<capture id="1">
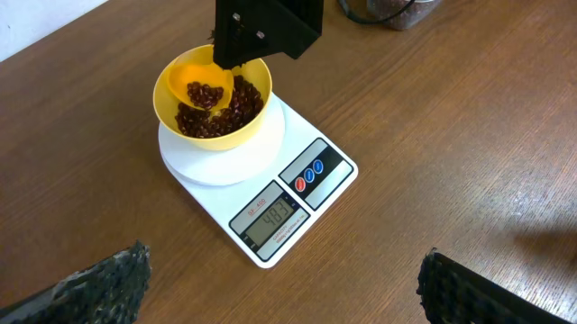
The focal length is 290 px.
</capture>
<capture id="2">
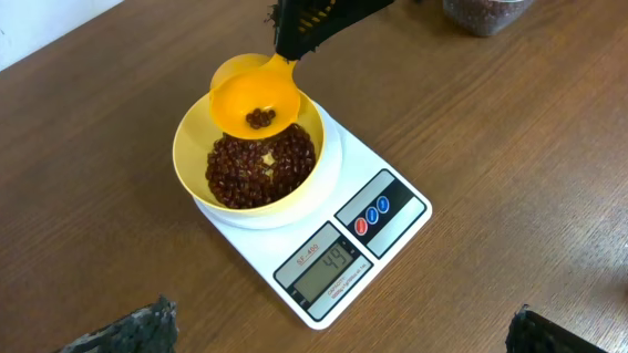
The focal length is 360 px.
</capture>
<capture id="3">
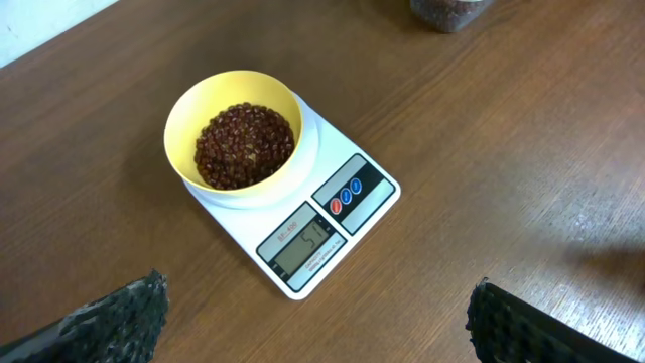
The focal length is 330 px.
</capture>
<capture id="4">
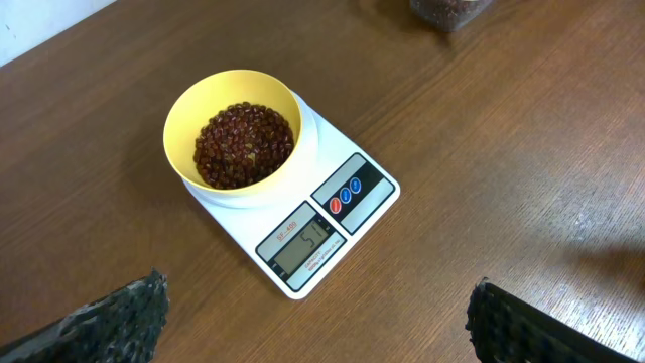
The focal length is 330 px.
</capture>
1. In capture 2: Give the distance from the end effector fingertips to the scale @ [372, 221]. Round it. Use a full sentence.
From the end effector fingertips to the scale @ [372, 221] it is 9 inches.
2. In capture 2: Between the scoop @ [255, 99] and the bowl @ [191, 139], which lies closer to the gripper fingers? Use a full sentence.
Considering the scoop @ [255, 99] and the bowl @ [191, 139], the one nearest the gripper tips turns out to be the scoop.
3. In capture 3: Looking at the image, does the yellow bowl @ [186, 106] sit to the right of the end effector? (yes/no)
no
